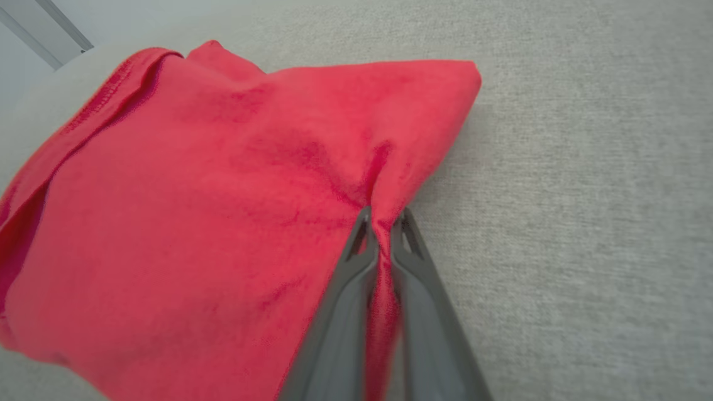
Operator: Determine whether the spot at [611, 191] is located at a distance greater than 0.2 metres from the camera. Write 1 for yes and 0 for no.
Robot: 0
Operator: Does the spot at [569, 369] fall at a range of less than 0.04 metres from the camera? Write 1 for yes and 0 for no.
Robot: 0
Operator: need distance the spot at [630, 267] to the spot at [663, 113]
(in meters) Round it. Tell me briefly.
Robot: I get 0.07 metres.
